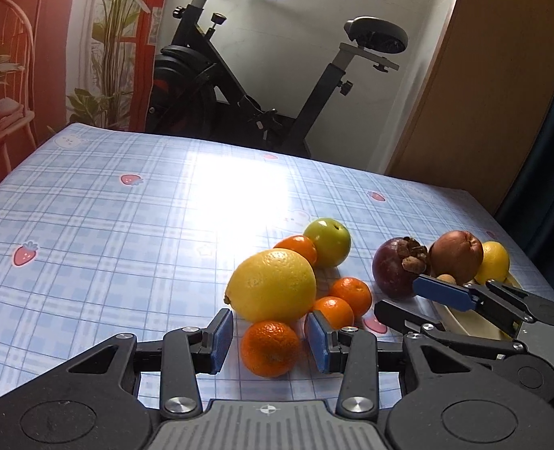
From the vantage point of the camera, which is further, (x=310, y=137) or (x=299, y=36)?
(x=310, y=137)

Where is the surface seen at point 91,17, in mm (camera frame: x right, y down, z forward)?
(-505, -594, 569)

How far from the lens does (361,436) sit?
0.156ft

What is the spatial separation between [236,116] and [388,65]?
0.574 m

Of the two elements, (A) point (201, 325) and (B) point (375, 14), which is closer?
(A) point (201, 325)

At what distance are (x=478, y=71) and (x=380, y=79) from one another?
67.1 centimetres

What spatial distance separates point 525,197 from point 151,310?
0.835m

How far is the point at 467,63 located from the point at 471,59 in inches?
0.62

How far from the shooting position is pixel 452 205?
530mm

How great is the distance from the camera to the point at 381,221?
0.392 meters

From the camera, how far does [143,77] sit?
0.909 meters

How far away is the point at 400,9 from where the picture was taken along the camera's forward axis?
92.4 centimetres

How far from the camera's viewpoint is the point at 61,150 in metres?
0.348

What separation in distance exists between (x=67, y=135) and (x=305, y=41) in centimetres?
106.8

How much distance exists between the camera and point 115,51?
72.8 centimetres

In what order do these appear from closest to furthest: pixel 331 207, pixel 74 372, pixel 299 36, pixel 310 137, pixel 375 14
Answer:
1. pixel 74 372
2. pixel 331 207
3. pixel 375 14
4. pixel 299 36
5. pixel 310 137

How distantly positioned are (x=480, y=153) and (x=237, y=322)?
688 mm

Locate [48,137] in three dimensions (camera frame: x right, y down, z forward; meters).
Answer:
(-0.632, -0.258, 0.639)

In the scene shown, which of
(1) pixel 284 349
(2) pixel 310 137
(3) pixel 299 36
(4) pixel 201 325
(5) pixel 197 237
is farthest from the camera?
(2) pixel 310 137

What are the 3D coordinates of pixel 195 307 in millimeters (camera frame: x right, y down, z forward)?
(-61, 62, 214)

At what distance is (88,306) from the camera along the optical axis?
0.608 ft

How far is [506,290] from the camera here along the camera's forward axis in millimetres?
188
